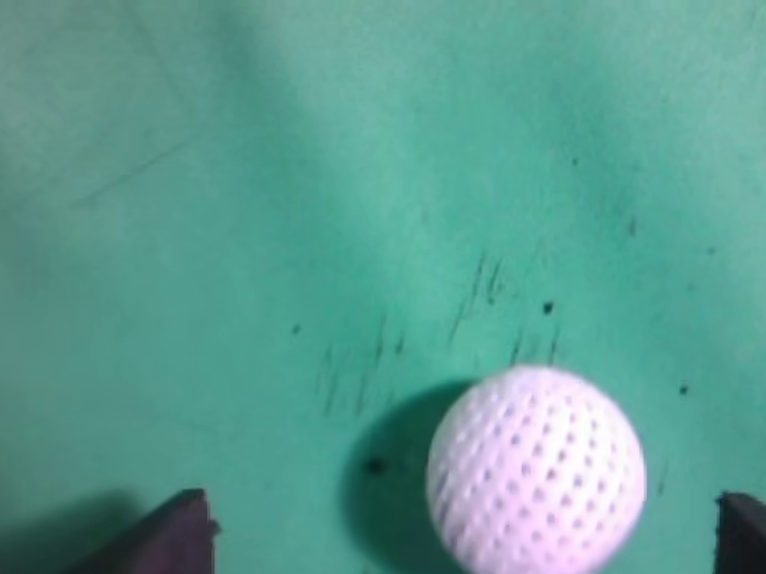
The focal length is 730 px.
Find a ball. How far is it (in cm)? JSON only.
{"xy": [537, 476], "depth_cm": 13.3}
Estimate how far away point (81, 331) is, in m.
0.163
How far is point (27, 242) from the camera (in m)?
0.162
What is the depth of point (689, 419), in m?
0.168
